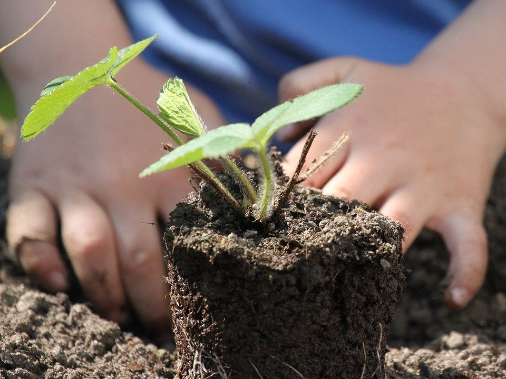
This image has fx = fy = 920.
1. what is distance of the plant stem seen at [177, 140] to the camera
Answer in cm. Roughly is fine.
23cm.
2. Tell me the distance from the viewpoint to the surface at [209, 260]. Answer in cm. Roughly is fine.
22cm.
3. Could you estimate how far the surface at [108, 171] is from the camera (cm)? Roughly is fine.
33cm.
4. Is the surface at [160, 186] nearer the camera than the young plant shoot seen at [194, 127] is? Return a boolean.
False
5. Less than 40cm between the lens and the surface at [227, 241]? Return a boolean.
True
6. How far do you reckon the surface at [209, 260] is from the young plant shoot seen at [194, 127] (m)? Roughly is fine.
0.04m.
